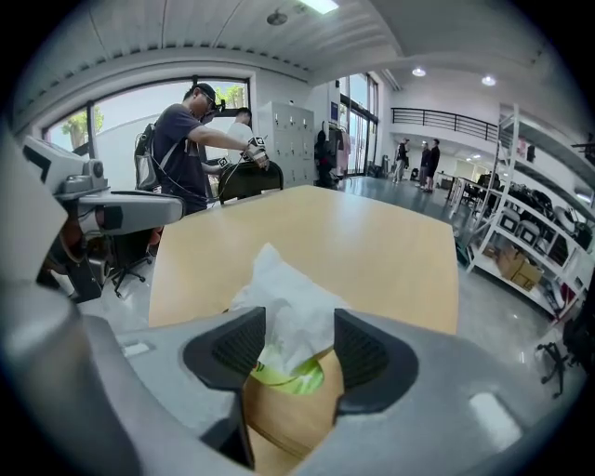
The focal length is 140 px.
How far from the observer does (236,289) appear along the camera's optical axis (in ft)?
0.80

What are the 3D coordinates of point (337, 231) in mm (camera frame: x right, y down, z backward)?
(123, -25, -437)

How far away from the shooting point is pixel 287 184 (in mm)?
2247

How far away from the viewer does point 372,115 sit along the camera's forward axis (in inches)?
152.08

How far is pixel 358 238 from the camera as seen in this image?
0.39m

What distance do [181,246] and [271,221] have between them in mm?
320

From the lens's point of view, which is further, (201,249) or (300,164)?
(300,164)

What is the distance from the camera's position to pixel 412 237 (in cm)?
38.3

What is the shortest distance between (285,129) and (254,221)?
2022mm

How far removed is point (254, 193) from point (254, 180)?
82 mm

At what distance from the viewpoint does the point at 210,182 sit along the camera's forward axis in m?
1.99

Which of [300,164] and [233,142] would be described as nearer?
[233,142]

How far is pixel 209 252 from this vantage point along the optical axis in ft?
1.15

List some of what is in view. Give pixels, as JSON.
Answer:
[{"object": "box", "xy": [288, 423]}, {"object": "tissue", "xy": [286, 298]}]

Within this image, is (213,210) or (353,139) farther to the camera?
(353,139)

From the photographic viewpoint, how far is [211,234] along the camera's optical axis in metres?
0.43

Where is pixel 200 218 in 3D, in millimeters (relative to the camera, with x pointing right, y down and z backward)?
(-453, -91, -562)

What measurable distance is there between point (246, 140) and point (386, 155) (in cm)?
589.9
